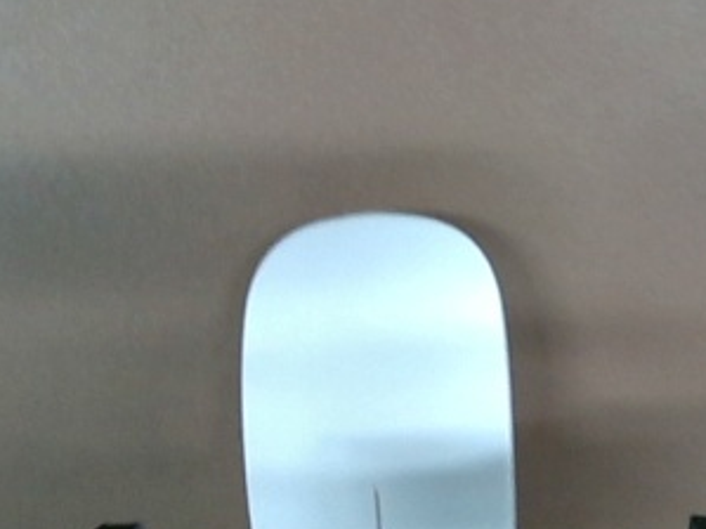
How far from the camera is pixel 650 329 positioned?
206 mm

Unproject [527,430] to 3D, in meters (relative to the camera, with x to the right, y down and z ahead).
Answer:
(0.042, 0.039, 0.216)

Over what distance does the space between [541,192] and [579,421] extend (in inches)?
2.16

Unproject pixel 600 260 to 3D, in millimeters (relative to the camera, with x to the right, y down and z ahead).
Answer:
(57, -1, 205)

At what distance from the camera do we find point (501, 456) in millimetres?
199

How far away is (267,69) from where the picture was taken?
208 mm

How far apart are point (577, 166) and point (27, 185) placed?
0.415 ft

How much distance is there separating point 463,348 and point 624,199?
0.162ft

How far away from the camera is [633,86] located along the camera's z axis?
0.642 ft

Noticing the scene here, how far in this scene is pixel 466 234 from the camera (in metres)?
0.209

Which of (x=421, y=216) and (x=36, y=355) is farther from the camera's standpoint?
(x=36, y=355)

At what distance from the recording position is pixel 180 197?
0.711 ft

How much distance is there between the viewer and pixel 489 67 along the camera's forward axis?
7.87 inches

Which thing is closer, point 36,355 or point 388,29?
point 388,29

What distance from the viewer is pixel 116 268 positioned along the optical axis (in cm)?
22.2

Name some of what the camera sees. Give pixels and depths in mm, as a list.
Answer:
- mouse (374, 442): 205 mm
